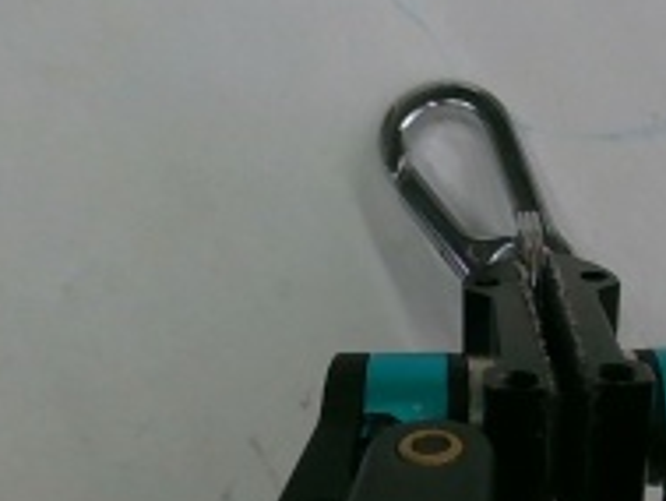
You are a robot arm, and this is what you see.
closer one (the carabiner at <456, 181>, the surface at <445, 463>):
surface at <445, 463>
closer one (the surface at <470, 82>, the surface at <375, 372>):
surface at <375, 372>
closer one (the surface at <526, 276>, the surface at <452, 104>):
surface at <526, 276>
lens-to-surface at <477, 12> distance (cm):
14
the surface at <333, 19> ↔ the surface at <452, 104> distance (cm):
3
